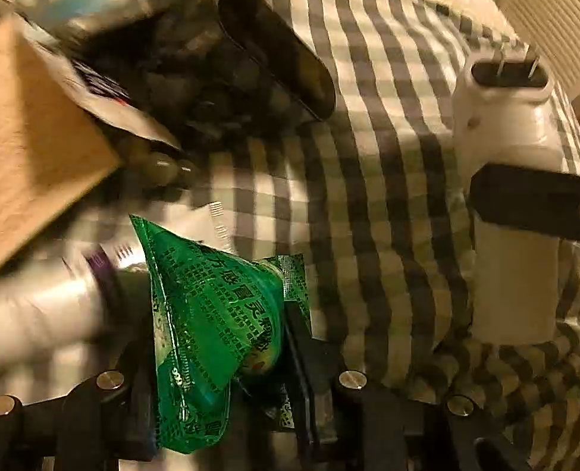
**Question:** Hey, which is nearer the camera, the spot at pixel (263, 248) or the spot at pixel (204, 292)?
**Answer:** The spot at pixel (204, 292).

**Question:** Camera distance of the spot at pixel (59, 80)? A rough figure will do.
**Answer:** 0.09 m.

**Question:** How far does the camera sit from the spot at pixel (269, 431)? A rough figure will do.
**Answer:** 0.11 m.

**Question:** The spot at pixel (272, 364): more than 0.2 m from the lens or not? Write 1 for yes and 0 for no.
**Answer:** 0

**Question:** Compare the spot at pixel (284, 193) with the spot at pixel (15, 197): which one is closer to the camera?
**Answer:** The spot at pixel (15, 197).

